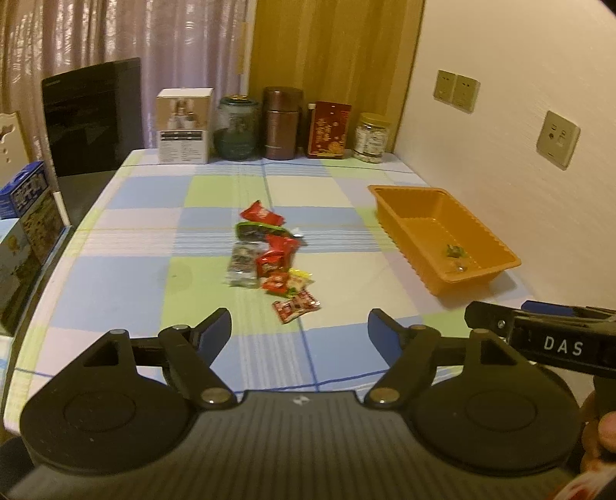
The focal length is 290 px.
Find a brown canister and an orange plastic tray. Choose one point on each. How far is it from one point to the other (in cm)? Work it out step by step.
Brown canister: at (281, 123), depth ≈ 71.0 cm
Orange plastic tray: at (420, 200), depth ≈ 58.3 cm
Gap across the image ≈ 38.0 cm
Depth gap = 71.0 − 58.3 = 12.7 cm
Total distance = √(gap across the image² + depth gap²) = √(38.0² + 12.7²) = 40.1 cm
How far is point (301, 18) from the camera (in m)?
0.612
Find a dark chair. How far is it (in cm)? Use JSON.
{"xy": [92, 115], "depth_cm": 67.7}
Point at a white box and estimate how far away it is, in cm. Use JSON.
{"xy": [185, 127], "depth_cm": 62.6}
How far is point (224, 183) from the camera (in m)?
0.627
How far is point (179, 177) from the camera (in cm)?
62.8
